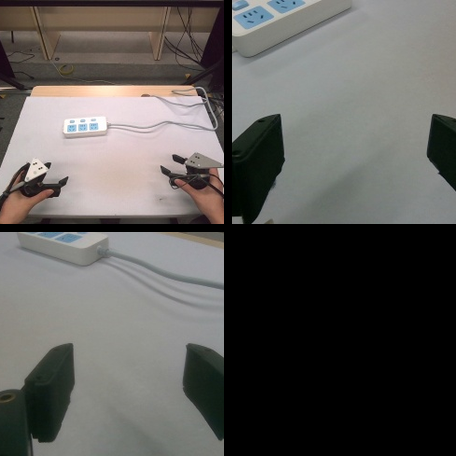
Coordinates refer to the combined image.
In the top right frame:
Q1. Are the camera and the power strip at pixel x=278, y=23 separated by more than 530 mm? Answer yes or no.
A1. No.

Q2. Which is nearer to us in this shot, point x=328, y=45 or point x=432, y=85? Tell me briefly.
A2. Depth-wise, of point x=328, y=45 and point x=432, y=85, the nearer is point x=432, y=85.

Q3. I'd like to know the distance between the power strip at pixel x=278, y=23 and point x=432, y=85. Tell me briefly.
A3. The real-world distance between the power strip at pixel x=278, y=23 and point x=432, y=85 is approximately 175 mm.

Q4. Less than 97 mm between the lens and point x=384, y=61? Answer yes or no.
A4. No.

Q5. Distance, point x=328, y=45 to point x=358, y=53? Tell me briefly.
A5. The estimated distance from point x=358, y=53 to point x=328, y=45 is 38 mm.

